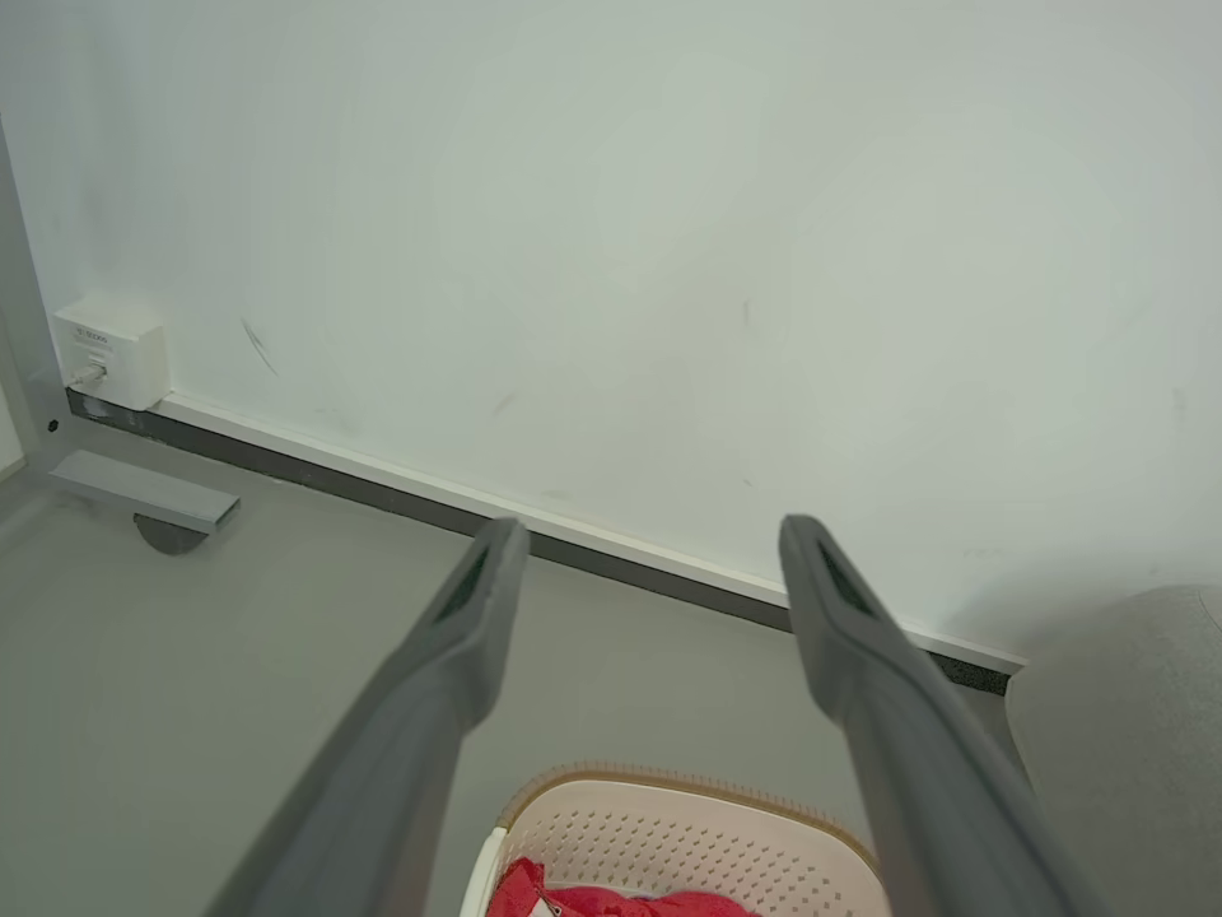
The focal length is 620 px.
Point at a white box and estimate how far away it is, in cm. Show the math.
Pixel: (112, 355)
Opposite edges: (105, 296), (117, 404)
Span in the image = √((117 − 105)² + (404 − 296)²) = 109 px
Physical span ≈ 11.3 cm
Depth = focal length × physical span ÷ span in the image = 620 × 11.3 ÷ 109 = 64.3 cm
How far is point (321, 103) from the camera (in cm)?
51.6
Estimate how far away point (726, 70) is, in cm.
47.5
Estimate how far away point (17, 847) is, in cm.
41.4
